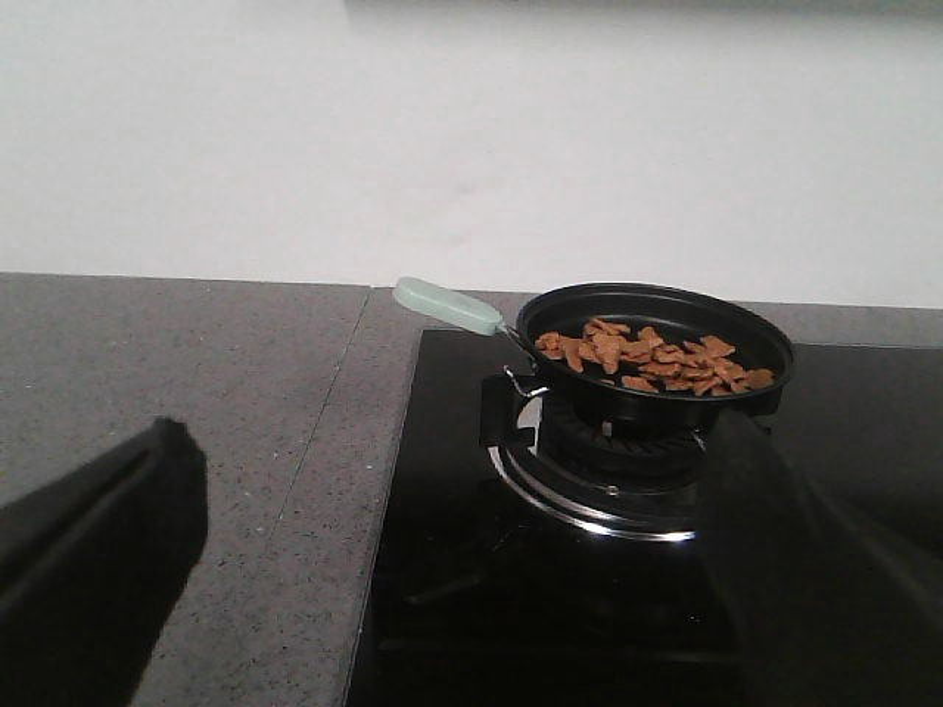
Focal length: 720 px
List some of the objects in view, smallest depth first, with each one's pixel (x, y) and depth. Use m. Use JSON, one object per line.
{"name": "black gas stove", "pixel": [531, 551], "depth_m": 0.390}
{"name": "brown food piece", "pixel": [632, 382], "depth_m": 0.425}
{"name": "brown food piece", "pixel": [659, 368], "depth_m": 0.425}
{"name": "brown food piece", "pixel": [756, 379], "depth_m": 0.436}
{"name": "brown food piece", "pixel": [606, 348], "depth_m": 0.442}
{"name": "brown food piece", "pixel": [569, 346], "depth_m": 0.459}
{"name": "brown food piece", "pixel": [713, 345], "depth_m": 0.483}
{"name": "black frying pan", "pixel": [677, 314], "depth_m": 0.510}

